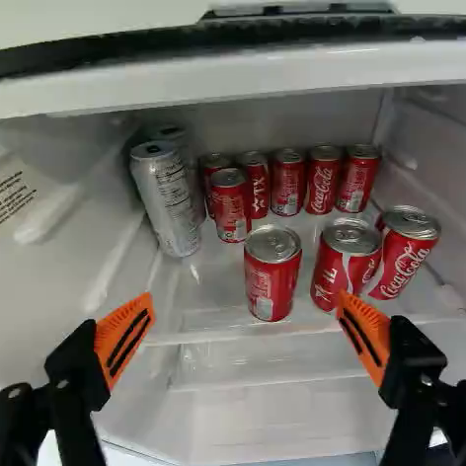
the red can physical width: 5.2 centimetres
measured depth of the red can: 21.6 centimetres
